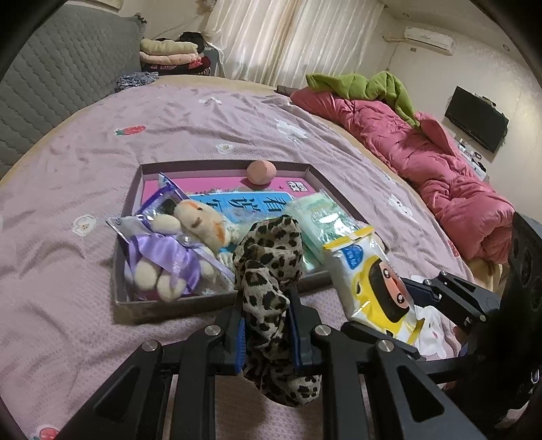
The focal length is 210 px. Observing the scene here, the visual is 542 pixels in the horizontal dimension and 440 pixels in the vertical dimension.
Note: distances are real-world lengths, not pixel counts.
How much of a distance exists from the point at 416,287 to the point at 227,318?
147mm

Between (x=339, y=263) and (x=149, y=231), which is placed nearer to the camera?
(x=339, y=263)

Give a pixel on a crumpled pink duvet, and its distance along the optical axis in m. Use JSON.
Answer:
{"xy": [437, 162], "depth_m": 0.560}

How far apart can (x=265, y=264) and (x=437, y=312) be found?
0.319 metres

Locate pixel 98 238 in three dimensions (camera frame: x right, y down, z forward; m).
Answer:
(-0.199, 0.002, 0.183)

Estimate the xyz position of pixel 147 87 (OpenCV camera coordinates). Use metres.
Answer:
(-0.529, -0.648, 0.612)

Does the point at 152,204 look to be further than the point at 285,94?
No

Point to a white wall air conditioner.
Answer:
(429,36)

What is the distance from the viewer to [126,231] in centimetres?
14.8

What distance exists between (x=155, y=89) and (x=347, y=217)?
2.992 feet

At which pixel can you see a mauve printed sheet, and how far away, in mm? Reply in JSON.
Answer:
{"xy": [190, 122], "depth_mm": 428}

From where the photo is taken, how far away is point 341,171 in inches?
17.45

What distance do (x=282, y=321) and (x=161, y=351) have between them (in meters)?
0.056

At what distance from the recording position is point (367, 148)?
0.770 metres

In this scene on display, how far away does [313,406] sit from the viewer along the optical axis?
0.130m

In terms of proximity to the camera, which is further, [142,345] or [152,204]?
[152,204]

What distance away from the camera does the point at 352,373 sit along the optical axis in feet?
0.177

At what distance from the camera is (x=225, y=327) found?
0.271 feet

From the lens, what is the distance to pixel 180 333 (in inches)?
5.62

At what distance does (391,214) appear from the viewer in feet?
1.289
